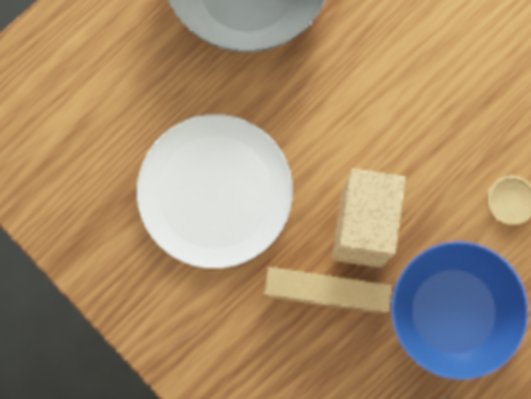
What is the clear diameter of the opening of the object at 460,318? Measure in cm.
around 13.0 cm

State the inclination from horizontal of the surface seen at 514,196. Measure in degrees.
around 0°

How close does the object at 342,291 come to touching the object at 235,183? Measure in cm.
around 1.9 cm

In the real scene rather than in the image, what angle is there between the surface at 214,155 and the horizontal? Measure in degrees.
around 0°

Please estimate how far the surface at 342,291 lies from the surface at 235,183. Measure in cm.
around 16.0 cm

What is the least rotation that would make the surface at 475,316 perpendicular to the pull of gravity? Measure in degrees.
around 0°

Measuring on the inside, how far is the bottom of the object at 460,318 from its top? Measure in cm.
around 3.7 cm

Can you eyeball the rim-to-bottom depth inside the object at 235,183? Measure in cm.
around 1.0 cm

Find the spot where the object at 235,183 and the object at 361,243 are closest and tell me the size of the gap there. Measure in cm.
around 5.0 cm

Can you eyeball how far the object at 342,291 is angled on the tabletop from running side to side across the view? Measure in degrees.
around 8°

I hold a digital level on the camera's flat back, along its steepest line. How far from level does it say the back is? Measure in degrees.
around 8°

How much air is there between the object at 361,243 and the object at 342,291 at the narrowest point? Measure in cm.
around 2.0 cm

